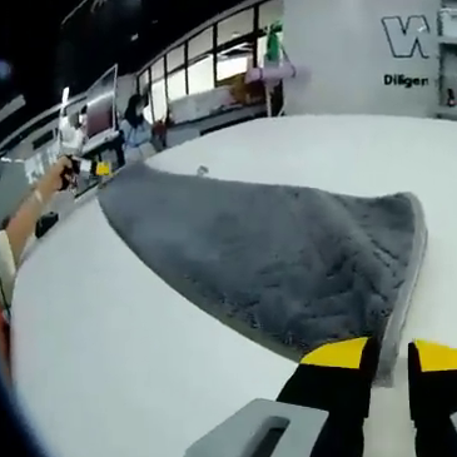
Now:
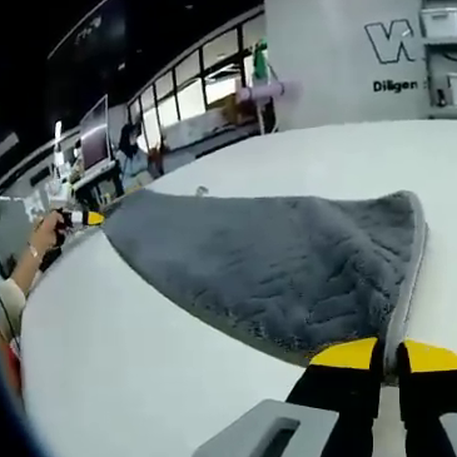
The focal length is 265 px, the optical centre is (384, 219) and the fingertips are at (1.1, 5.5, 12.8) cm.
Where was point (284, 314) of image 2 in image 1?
[280, 308]
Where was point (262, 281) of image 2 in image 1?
[259, 271]
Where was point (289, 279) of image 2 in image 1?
[287, 273]
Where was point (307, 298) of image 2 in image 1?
[303, 293]
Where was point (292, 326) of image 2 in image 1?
[287, 320]
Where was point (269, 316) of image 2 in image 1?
[264, 308]
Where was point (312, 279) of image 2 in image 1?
[309, 275]
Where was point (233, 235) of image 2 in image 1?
[232, 221]
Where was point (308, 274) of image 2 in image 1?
[306, 269]
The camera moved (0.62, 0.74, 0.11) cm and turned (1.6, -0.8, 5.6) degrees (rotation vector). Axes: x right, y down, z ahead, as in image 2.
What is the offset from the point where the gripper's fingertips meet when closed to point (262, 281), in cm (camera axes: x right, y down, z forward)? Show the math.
In image 1: (259, 271)
Lens distortion: too large to triangulate
Depth by eye ≈ 16.8 cm
Right of the camera ≈ -8.5 cm
Down from the camera ≈ 4.3 cm
Offset = (right, down, depth) - fingertips = (-8.5, 4.3, 16.8) - (1.1, 5.5, 12.8) = (-9.6, -1.2, 4.0) cm
If I closed now, would that point be between the fingertips? no
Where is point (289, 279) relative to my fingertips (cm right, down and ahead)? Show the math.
In image 1: (287, 273)
Lens distortion: small
Without the rotation = (287, 273) rotated by (-1.6, 0.8, -5.6) degrees = (297, 290)
Shift in y = 290 - 279 = 11 px
Pixels from centre = 290 - 219 = 71 px
Depth = (focal length × move down - pixels from centre × move ahead) / shift = (265 × 0.74 - 71 × 0.11) / 11 = (196.1 - 7.81) / 11 = 188.29 / 11 = 17.1 cm
Right of the camera ≈ -6.5 cm
Down from the camera ≈ 4.1 cm
Offset = (right, down, depth) - fingertips = (-6.5, 4.1, 17.1) - (1.1, 5.5, 12.8) = (-7.6, -1.4, 4.3) cm
If I closed now, would that point be between the fingertips? no
